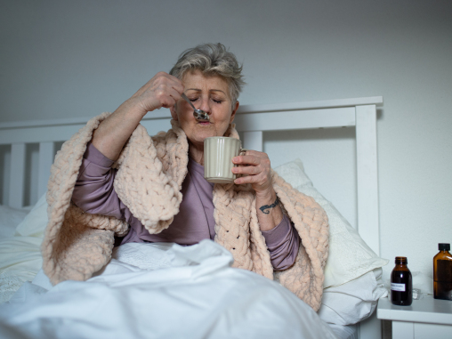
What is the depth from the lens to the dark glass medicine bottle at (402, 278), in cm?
101.8
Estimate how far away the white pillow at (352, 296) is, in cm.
104.2
